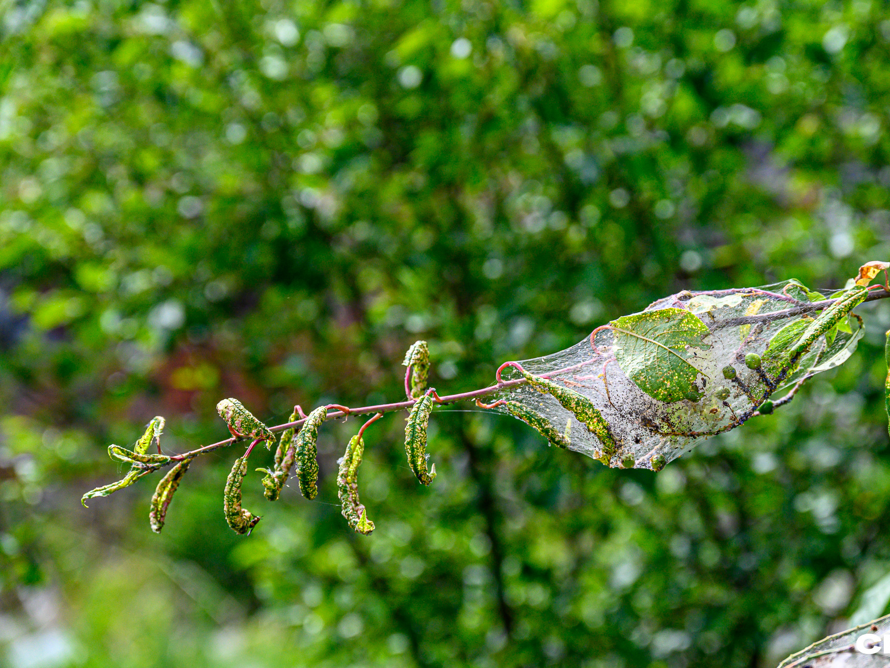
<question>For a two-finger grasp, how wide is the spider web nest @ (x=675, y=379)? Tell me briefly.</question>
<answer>The spider web nest @ (x=675, y=379) measures 6.4 cm across.</answer>
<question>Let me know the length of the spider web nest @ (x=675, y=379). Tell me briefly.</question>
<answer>Measured end to end, the spider web nest @ (x=675, y=379) is approximately 16.5 cm.</answer>
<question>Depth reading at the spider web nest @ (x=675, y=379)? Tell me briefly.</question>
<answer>Measured from the camera, the spider web nest @ (x=675, y=379) is 38.5 cm away.</answer>
